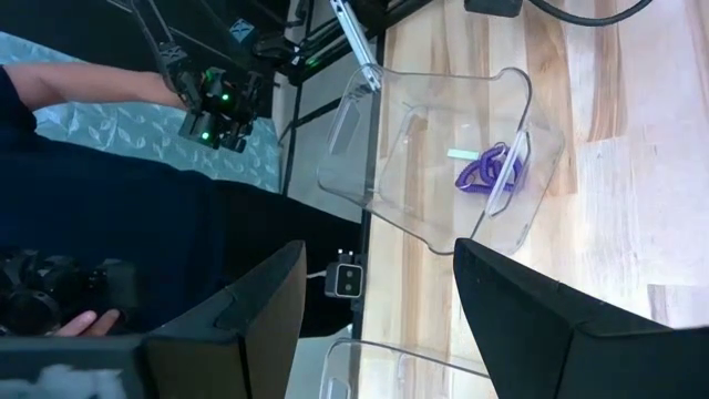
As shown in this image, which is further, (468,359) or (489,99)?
(489,99)

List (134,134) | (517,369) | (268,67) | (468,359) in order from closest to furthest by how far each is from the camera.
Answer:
(517,369) → (468,359) → (268,67) → (134,134)

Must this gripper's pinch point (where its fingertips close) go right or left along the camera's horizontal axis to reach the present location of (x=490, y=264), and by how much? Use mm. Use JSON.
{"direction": "right", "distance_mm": 22}

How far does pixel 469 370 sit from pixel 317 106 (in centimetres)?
227.9

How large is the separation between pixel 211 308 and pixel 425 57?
0.532 m

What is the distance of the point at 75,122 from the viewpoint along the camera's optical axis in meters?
1.713

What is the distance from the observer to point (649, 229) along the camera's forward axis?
11.31 inches

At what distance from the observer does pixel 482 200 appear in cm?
40.6

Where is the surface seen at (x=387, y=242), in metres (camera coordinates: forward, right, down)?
(0.501, 0.048, 0.061)

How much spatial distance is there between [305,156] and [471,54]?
202.0 centimetres

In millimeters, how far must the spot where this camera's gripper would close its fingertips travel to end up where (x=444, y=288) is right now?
333

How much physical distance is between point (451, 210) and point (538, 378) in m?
0.377

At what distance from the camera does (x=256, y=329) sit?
6.3cm

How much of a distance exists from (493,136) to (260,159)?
2.337 metres

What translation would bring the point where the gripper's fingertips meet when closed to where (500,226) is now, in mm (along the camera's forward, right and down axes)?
(274, 146, 12)

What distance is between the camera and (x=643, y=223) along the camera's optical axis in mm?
292

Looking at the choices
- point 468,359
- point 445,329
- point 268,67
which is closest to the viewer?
point 468,359

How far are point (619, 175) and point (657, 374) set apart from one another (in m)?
0.333

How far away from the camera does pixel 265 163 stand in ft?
8.526

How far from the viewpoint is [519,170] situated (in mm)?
382

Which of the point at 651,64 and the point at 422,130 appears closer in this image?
the point at 651,64

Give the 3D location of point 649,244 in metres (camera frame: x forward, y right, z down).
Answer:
(0.285, 0.238, 0.037)

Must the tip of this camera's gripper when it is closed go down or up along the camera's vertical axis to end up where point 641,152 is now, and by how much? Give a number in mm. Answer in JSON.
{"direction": "up", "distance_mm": 57}

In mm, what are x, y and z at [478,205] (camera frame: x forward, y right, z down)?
(409, 142, 9)

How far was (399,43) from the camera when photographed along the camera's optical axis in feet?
1.905

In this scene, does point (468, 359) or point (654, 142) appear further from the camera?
point (468, 359)

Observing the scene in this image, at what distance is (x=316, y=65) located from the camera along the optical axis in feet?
2.488
